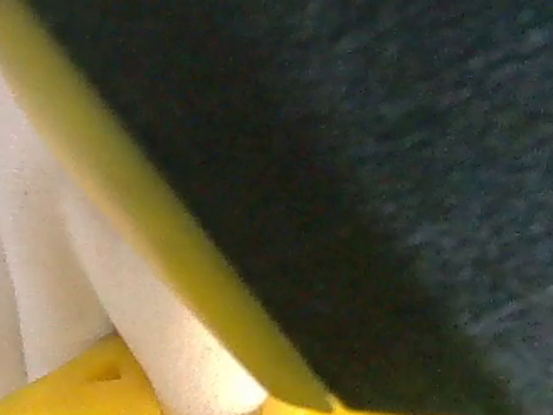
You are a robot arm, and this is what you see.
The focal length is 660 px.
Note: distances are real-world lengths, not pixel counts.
(1) Between the spot at pixel (479,225) and the spot at pixel (125,192), how far is it?
Solution: 0.021 meters.
(2) Can you estimate how far the spot at pixel (296,32) is from the spot at pixel (484,234)?
Solution: 0.014 meters.
(3) How long would a straight line from the spot at pixel (362,143) to the spot at pixel (234,247) be?
Solution: 0.011 meters.
(4) What's the depth to the spot at pixel (105,163)?
Solution: 0.041 meters.
(5) How far back from the lens is the spot at pixel (479,225)?
Solution: 0.035 meters.
(6) How far is the spot at pixel (362,143) from me, looking through this camera?
Solution: 0.034 meters.
(7) How far does the camera sit from the spot at pixel (484,234)?
Solution: 0.035 meters.
(8) Tell me the distance from the viewpoint to the spot at pixel (296,32).
Solution: 0.031 meters.
